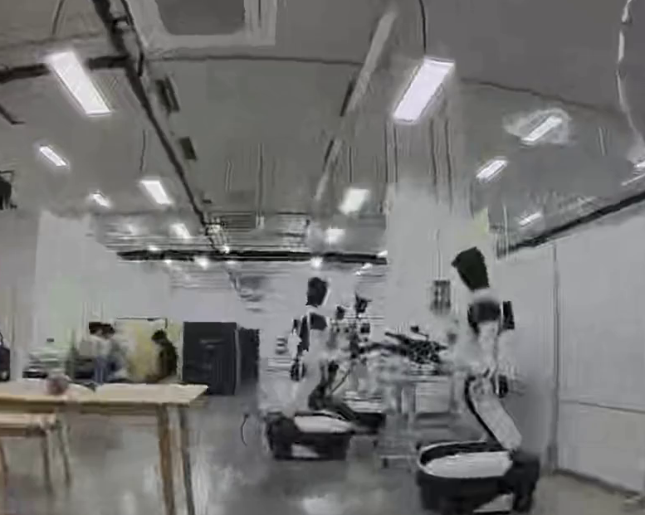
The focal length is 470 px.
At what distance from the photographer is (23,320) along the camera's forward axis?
19.788 ft

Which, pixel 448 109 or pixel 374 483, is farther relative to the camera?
pixel 448 109

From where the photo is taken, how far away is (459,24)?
5531mm

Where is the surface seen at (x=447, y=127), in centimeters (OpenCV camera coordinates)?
(179.7, -192.2, 660.4)

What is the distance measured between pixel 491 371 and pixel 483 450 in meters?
0.517

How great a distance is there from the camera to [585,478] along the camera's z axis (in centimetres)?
272.4

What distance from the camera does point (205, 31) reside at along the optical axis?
10.694 feet

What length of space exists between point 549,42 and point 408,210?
311.5 centimetres

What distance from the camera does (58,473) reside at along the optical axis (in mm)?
2832

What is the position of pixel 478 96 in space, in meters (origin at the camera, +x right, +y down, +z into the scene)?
(2.487, -2.655, 7.179)

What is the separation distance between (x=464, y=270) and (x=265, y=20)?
224.7cm

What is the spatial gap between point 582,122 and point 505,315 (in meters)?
6.690

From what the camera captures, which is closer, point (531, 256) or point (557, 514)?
point (557, 514)

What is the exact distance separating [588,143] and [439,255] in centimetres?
443.0

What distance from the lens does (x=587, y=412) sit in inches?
111.88

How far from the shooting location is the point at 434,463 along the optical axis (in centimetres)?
244.3

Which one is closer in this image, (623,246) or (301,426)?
(623,246)

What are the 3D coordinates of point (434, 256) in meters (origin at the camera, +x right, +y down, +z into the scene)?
(1.489, -0.035, 6.204)

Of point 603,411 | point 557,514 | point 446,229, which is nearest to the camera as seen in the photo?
point 557,514

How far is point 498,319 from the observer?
2.479 meters

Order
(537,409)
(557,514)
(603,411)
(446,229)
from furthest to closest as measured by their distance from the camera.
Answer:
(446,229) → (537,409) → (603,411) → (557,514)

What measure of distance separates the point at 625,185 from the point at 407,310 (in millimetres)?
5619

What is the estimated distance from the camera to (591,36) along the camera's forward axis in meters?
5.334
